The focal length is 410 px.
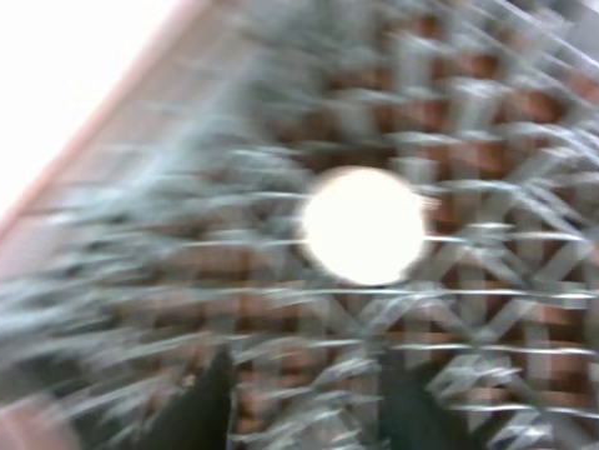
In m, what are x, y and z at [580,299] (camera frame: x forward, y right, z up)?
(0.276, 0.193, -0.051)

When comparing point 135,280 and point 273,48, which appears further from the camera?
point 135,280

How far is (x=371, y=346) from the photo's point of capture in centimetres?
30.6

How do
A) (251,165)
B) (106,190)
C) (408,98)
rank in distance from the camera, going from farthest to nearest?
(251,165)
(408,98)
(106,190)

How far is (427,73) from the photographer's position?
12.65 inches

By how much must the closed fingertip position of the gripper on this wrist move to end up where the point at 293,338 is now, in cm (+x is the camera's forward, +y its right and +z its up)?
(22.8, -0.4, -5.6)

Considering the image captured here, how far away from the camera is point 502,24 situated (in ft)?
1.01

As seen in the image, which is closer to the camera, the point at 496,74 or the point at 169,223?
the point at 496,74

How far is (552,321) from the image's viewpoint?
0.913ft

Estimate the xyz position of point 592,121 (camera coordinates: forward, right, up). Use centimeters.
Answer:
(28.8, 21.0, 7.4)

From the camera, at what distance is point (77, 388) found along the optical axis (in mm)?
334

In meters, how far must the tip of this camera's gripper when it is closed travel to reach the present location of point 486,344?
0.24

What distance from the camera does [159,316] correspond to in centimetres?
35.9

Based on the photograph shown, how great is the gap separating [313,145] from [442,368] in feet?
0.65

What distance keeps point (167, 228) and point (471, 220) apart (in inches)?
10.02

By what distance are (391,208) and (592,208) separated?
0.16 meters

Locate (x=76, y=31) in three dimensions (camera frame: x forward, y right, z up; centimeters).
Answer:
(33.7, -18.8, 16.3)

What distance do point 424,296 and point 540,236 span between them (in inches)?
3.60

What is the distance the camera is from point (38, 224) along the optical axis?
16.62 inches

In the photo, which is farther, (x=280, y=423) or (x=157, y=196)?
(x=157, y=196)

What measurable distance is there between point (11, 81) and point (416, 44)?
0.33 metres

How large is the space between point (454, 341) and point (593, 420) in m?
0.10

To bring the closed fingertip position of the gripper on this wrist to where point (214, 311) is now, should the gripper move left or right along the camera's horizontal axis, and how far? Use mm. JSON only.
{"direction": "left", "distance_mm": 72}

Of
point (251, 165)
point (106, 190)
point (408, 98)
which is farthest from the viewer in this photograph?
point (251, 165)

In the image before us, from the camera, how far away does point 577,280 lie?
278 millimetres

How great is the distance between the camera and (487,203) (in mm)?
298

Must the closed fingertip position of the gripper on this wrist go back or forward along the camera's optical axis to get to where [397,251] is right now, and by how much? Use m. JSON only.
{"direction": "forward", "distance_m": 0.129}
